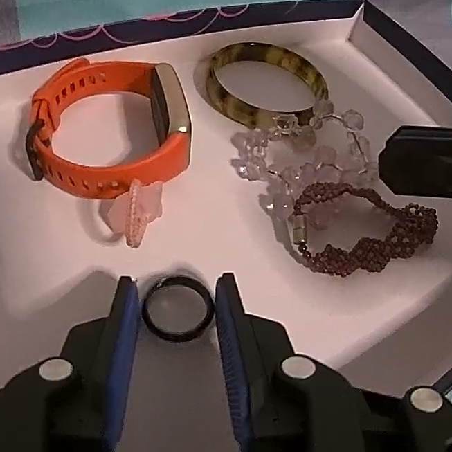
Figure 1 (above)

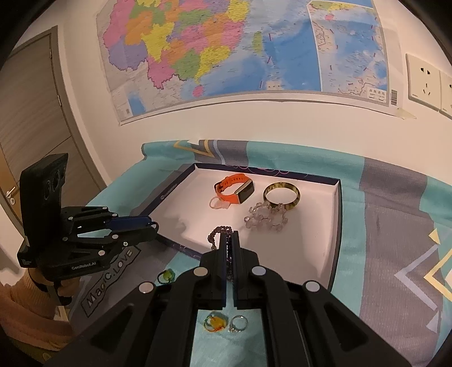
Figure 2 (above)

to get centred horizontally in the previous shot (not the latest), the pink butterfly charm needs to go right.
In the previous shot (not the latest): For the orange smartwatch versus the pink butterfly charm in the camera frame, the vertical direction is up.
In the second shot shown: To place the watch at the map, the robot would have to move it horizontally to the left in the image.
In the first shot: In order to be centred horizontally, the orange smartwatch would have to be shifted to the right.
